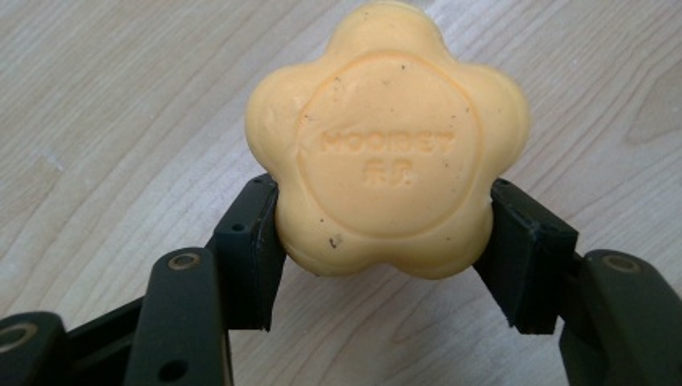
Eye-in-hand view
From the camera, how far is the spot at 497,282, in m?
about 0.078 m
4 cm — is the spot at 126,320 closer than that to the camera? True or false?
false
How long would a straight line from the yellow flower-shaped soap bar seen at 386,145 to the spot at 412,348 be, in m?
about 0.094 m
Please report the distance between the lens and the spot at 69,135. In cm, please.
about 13.7 cm
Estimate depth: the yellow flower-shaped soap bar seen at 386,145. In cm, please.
about 6.2 cm
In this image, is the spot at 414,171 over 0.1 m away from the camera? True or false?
false
